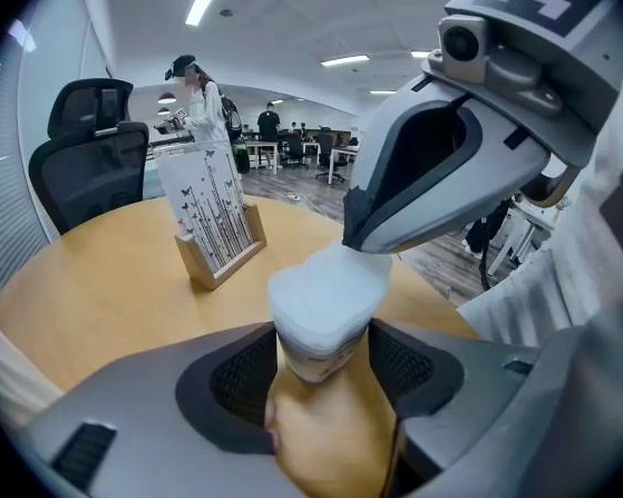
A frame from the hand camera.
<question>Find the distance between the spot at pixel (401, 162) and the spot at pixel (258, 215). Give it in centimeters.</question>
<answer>18.2</answer>
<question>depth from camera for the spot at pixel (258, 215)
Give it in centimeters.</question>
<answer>21.5</answer>
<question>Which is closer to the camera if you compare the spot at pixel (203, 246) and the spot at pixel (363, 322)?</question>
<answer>spot at pixel (363, 322)</answer>
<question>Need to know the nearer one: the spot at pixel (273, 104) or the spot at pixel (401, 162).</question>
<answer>spot at pixel (401, 162)</answer>
